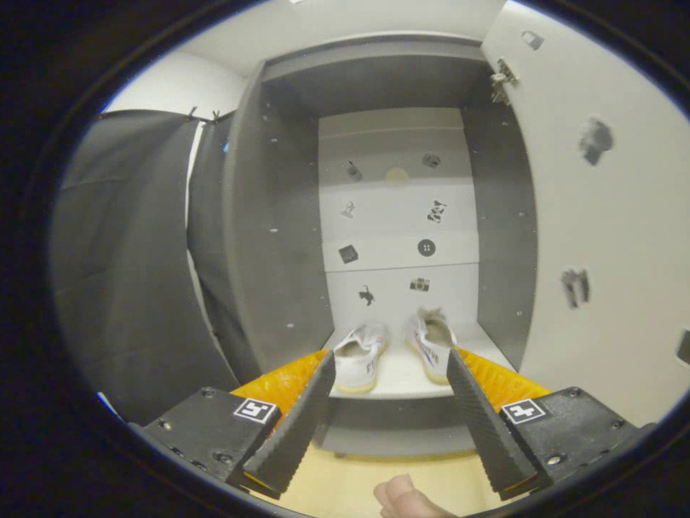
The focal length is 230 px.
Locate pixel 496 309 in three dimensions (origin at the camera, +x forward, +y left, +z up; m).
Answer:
(0.356, -0.279, -0.111)

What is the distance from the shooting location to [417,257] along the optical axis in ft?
1.583

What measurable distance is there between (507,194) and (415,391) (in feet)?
1.220

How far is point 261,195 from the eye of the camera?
303 millimetres

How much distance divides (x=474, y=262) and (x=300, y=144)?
18.55 inches

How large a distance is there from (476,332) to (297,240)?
420 millimetres

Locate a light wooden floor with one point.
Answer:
[353, 483]

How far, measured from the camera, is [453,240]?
457 millimetres

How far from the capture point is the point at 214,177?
0.765m

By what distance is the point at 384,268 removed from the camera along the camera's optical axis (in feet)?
1.659

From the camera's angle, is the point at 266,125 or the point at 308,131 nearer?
the point at 266,125

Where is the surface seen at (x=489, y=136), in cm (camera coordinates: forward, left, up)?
(29.9, -24.5, 26.1)

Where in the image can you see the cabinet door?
(629, 230)

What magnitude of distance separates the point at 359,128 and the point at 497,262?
0.466m

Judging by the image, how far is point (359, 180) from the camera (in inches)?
19.53

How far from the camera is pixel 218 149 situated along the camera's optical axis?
75.8 centimetres

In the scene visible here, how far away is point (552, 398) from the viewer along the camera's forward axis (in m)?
0.046

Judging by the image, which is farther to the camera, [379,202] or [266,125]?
[379,202]

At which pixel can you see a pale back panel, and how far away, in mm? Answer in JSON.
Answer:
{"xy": [396, 216], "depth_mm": 484}
